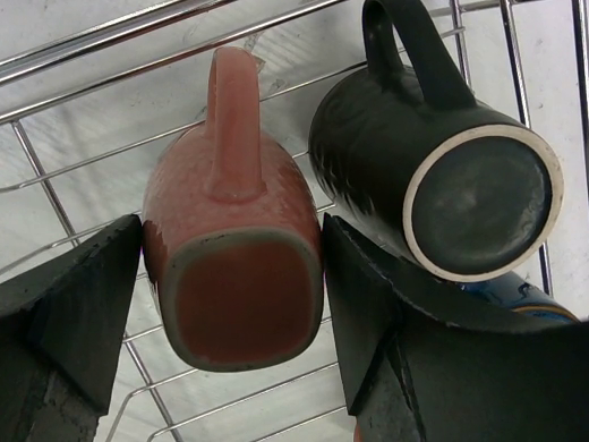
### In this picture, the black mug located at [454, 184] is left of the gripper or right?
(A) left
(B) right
B

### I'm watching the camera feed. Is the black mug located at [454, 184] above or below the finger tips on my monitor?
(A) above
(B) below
A

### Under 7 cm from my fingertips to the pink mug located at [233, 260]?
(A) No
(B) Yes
B

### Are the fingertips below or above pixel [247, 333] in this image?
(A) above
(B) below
A

